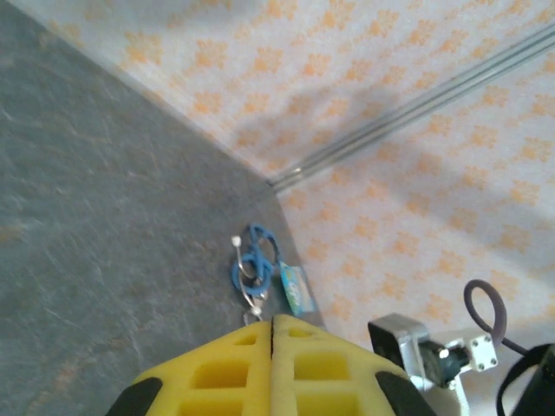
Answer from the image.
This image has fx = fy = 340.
Q1. Tell me the distance from the camera to the surface at column 284, row 29. (Unit: m)
A1. 0.501 metres.

Q2. The surface at column 284, row 29 and the grey table near column 105, row 225: distance in m?
A2. 0.383 metres.

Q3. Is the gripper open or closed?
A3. It looks closed.

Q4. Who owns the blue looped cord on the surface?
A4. The photo can't show who owns the blue looped cord.

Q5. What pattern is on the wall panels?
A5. The wall panels have a repeating orange floral pattern on a pale background.

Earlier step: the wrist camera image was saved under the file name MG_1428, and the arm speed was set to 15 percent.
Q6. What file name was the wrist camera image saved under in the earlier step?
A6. The wrist camera image was saved under the file name MG_1428.

Q7. Does the surface at column 287, row 174 appear deeper in the image than the grey table near column 105, row 225?
A7. Yep.

